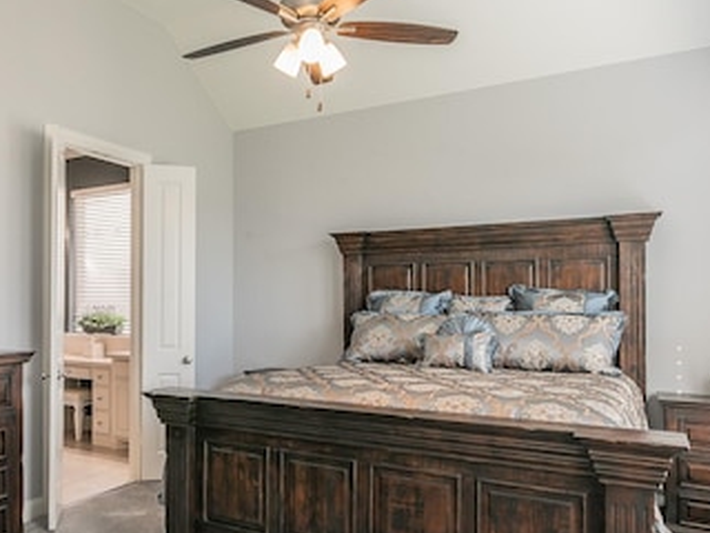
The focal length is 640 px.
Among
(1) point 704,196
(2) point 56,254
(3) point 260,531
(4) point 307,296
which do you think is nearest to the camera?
(3) point 260,531

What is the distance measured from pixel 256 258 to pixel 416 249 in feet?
4.87

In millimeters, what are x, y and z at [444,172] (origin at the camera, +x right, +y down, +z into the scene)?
(636, -695, 5037)

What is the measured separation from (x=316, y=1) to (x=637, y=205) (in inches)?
107

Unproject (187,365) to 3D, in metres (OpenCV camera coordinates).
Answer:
(-1.25, 0.73, 4.54)

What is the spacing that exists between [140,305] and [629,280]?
10.6 ft

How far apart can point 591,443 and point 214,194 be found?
4074 mm

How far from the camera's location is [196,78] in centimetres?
530

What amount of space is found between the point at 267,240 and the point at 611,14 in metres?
2.95

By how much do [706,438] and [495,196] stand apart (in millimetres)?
2032

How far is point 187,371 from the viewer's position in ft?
14.9

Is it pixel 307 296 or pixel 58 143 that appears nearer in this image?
pixel 58 143

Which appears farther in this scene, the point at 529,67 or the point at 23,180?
the point at 529,67

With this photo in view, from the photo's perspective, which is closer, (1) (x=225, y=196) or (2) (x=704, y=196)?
(2) (x=704, y=196)

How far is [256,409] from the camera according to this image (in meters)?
2.75

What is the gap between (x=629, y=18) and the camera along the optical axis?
14.3 ft

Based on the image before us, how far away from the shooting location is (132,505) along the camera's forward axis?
3891 millimetres

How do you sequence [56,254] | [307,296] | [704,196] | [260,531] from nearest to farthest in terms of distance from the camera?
1. [260,531]
2. [56,254]
3. [704,196]
4. [307,296]

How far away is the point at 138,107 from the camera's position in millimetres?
4621

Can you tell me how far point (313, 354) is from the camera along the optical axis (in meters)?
5.33

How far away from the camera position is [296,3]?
2.80m

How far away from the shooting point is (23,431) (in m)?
3.28

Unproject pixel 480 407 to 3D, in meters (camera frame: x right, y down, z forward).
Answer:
(0.48, 0.57, 2.61)
